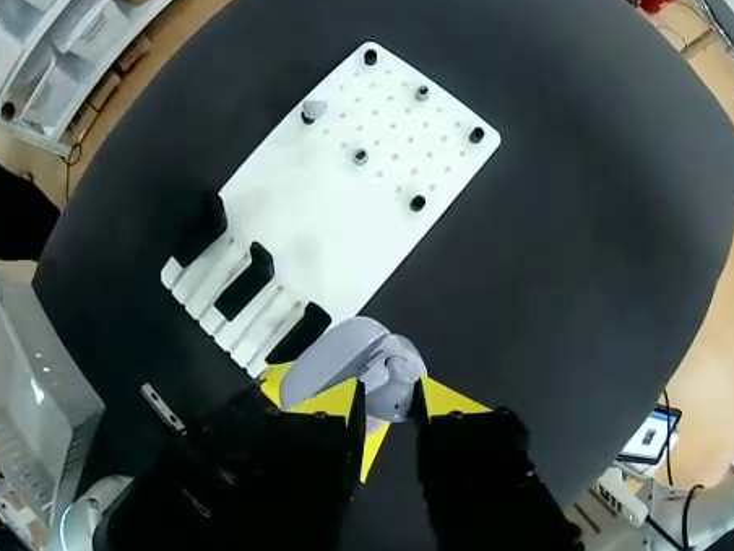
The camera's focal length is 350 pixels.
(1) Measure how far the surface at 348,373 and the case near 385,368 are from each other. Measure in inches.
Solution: 0.6 inches
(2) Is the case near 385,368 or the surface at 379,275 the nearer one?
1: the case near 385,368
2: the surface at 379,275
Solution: 1
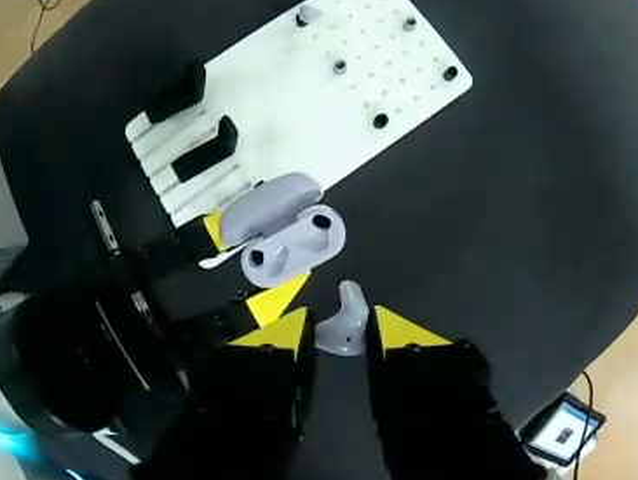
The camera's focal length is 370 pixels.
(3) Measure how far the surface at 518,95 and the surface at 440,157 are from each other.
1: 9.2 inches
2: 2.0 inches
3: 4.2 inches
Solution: 3
